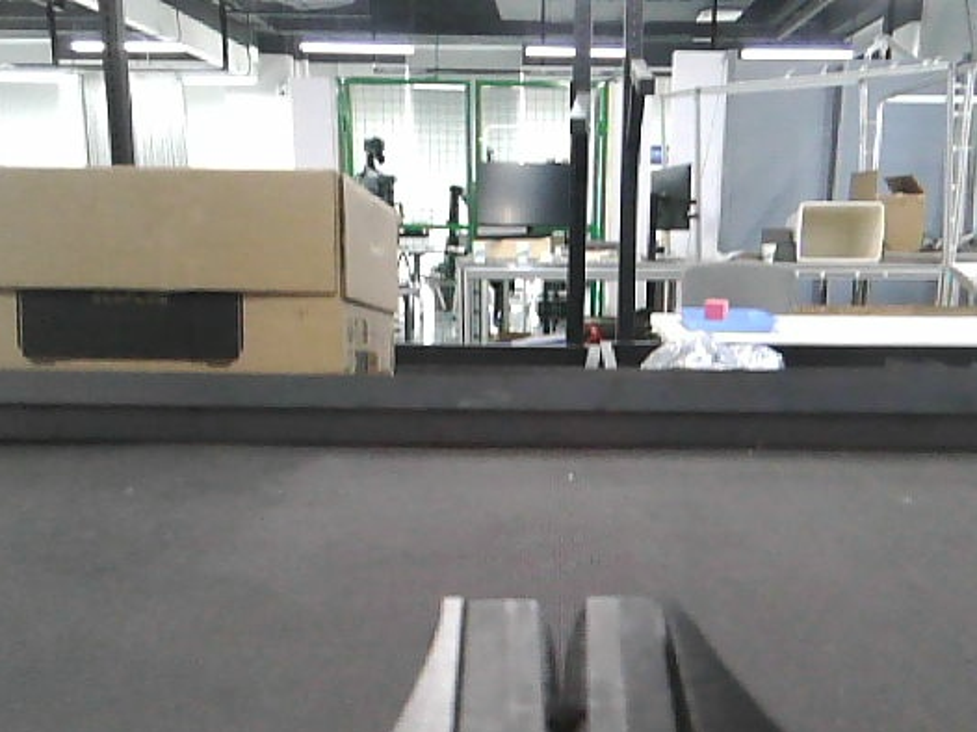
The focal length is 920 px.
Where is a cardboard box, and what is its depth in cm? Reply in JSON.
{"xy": [290, 249], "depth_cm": 97.0}
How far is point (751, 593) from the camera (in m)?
0.612
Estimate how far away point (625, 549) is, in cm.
68.9
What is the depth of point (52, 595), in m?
0.610
